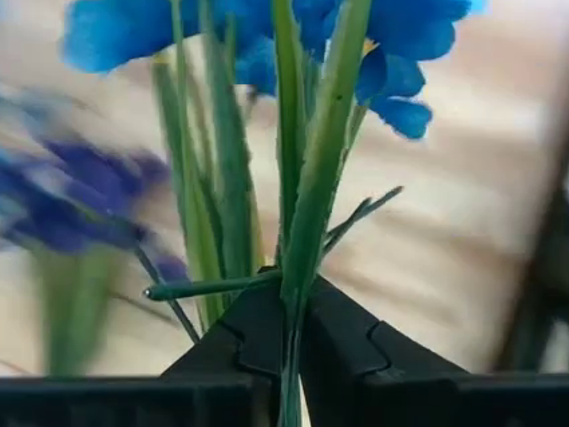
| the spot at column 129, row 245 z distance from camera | 270 millimeters |
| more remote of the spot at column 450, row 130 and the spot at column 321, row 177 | The spot at column 450, row 130 |
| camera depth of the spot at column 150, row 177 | 273 millimeters |
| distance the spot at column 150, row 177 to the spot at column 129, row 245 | 46 millimeters |
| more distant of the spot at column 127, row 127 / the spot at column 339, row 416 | The spot at column 127, row 127 |
